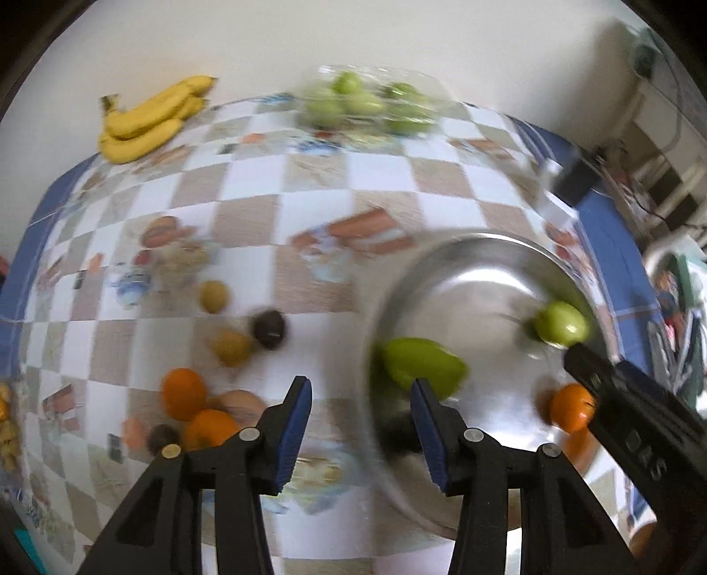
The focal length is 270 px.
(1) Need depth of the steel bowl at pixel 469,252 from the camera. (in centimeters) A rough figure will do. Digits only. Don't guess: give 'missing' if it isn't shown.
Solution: 20
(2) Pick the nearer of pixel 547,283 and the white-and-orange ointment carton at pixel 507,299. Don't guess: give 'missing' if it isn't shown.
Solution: missing
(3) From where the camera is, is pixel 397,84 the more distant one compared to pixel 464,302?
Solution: Yes
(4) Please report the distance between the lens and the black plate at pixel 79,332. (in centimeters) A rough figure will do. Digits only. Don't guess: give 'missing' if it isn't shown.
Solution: missing
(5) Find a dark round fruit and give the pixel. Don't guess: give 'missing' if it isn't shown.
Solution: 268,327
